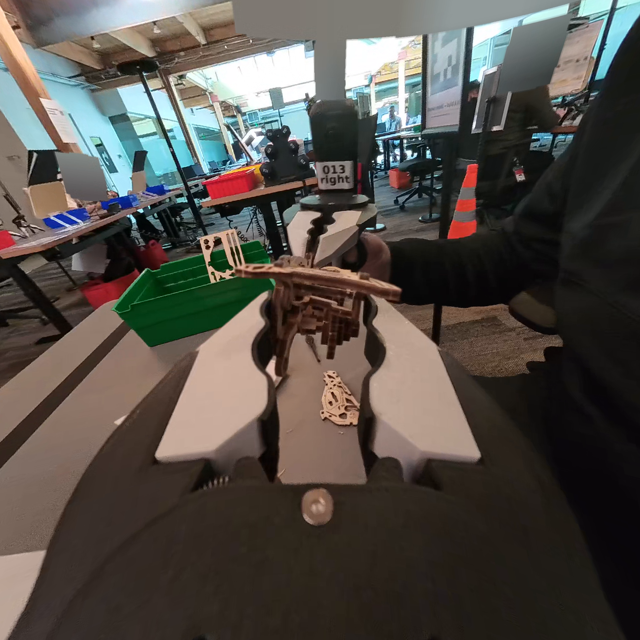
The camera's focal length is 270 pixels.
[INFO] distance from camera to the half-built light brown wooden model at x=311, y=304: 11.9 centimetres
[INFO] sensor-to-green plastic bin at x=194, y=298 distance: 49.8 centimetres
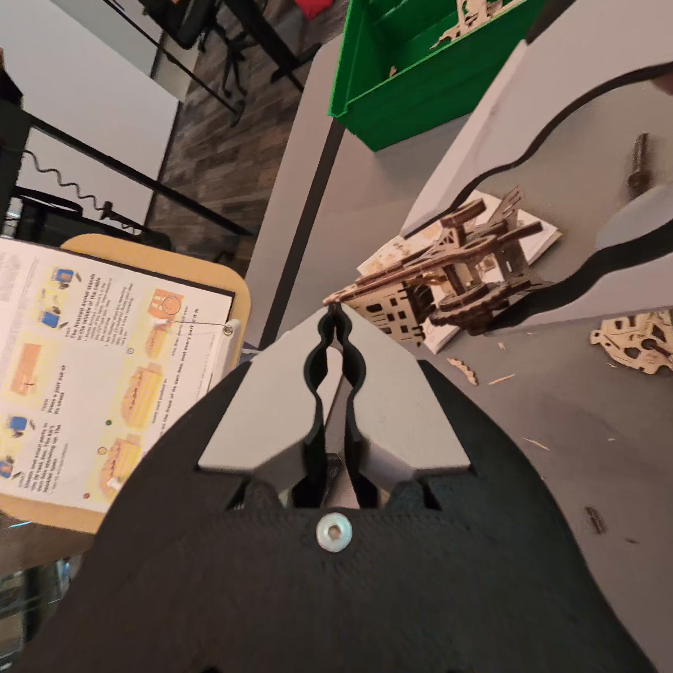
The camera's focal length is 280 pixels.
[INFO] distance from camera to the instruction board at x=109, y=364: 33.1 centimetres
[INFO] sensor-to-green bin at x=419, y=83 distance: 33.9 centimetres
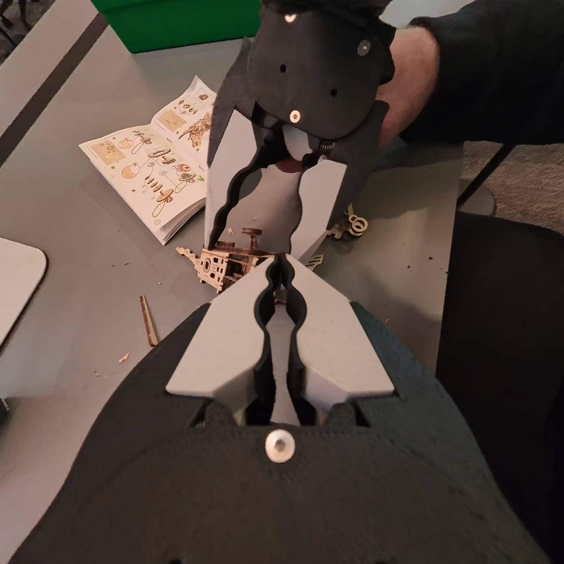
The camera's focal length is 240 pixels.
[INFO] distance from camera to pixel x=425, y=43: 15.9 centimetres
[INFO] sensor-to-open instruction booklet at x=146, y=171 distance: 25.8 centimetres
